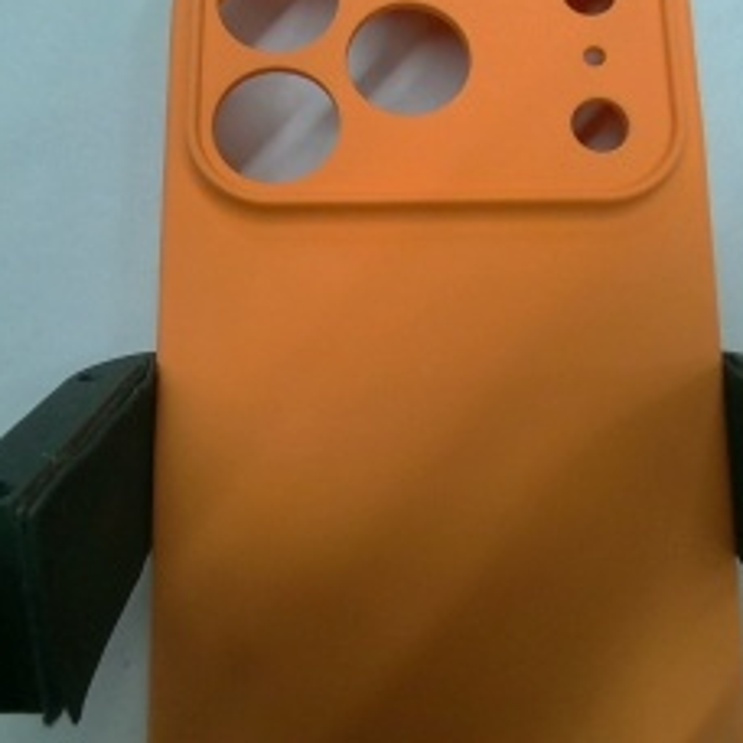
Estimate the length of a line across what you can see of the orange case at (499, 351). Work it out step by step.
Real size ≈ 6.7 cm
Edges: (161, 351), (718, 351)
Apparent size = 718 - 161 = 557 px
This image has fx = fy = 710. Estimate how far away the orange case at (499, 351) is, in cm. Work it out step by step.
Distance = focal length · real size / apparent size = 710 · 6.7 / 557 = 8.5 cm
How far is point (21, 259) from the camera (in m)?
0.109
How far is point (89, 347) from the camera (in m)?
0.107
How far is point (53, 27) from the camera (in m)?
0.113
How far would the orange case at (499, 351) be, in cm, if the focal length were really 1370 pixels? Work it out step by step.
Distance = focal length · real size / apparent size = 1370 · 6.7 / 557 = 16.5 cm
